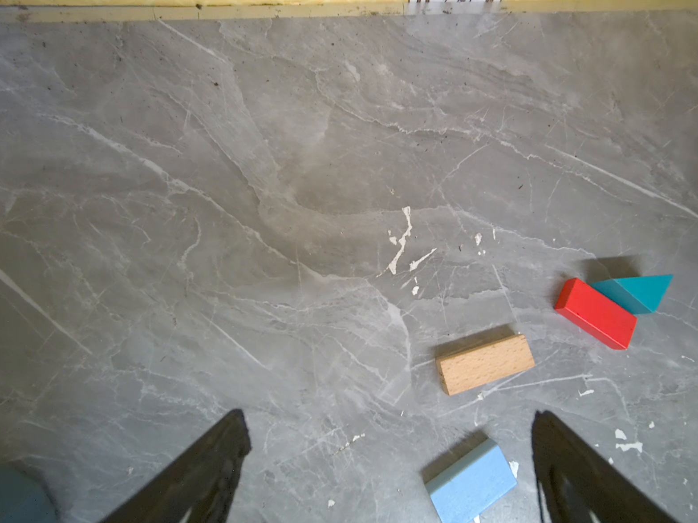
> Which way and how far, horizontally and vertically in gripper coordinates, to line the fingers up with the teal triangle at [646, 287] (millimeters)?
right 213 mm / down 40 mm
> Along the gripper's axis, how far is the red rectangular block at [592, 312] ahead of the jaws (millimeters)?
around 141 mm
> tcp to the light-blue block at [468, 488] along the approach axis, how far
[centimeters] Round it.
around 6 cm
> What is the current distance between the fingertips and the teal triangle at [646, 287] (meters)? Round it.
around 0.26 m
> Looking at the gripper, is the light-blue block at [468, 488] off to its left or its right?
right
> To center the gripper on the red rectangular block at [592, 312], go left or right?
right
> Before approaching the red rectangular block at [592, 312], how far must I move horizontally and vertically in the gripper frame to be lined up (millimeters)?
right 173 mm / down 60 mm
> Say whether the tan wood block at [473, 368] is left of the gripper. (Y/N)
N
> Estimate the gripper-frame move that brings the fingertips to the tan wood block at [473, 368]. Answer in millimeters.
right 68 mm / down 84 mm / forward 107 mm
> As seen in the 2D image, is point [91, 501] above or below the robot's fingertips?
below
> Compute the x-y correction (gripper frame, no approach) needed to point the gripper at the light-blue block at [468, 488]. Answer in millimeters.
right 58 mm / down 139 mm
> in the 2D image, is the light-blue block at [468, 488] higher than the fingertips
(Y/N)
N
